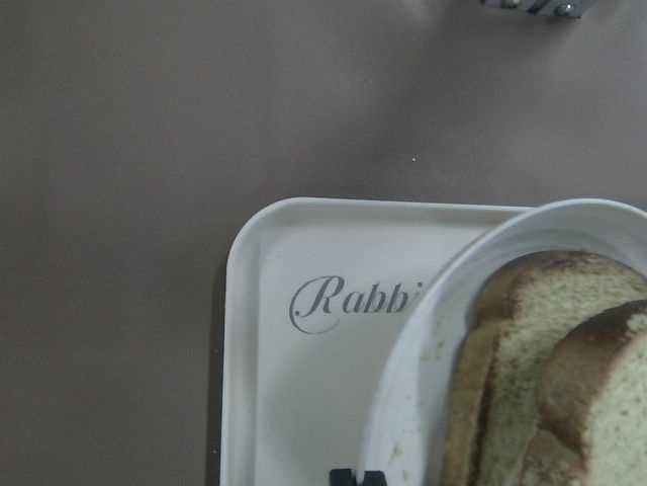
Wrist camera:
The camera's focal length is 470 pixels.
depth to the surface at column 176, row 351	21 centimetres
the surface at column 449, row 69 distance from lens	26 centimetres
the surface at column 166, row 413 depth value	21 centimetres
camera range to the surface at column 506, row 427	16 centimetres
foreground pick, the surface at column 456, row 236 vs the surface at column 152, row 429	the surface at column 152, row 429
range to the surface at column 377, row 232	23 centimetres
line length the surface at column 456, row 236 to the surface at column 176, row 351	15 centimetres
3D distance between the surface at column 506, row 427 and the surface at column 166, row 413	14 centimetres
